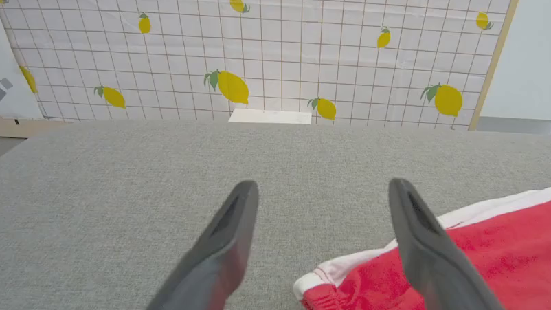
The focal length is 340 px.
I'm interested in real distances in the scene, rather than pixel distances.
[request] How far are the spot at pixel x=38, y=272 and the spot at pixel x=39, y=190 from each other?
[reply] 11.1cm
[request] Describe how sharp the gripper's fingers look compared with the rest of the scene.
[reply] The gripper fingers look soft and blurry, while the surface and backdrop behind them are clearer.
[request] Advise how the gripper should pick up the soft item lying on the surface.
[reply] Pinch a raised fold gently
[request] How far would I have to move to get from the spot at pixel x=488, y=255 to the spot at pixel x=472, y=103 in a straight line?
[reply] 79.0cm
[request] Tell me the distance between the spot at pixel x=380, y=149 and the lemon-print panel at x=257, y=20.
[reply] 58.3cm
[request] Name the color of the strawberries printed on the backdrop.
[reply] They're lemons, and they're yellow
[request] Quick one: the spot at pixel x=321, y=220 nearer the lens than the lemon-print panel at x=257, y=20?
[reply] yep
